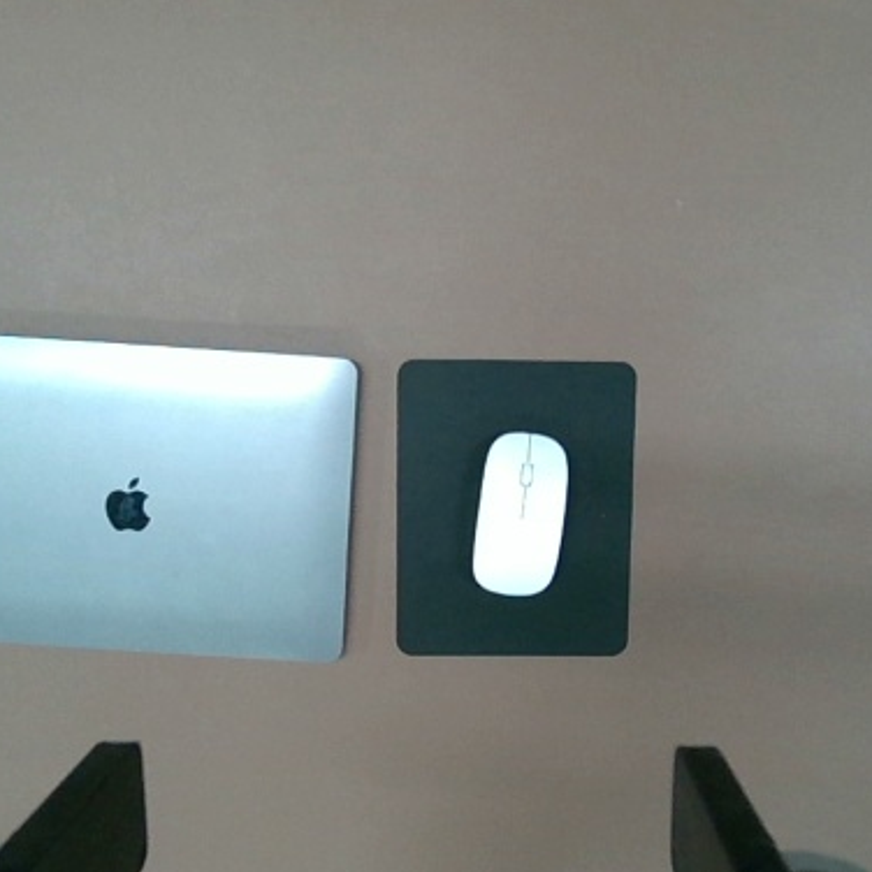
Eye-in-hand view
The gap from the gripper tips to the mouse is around 17.5 inches.
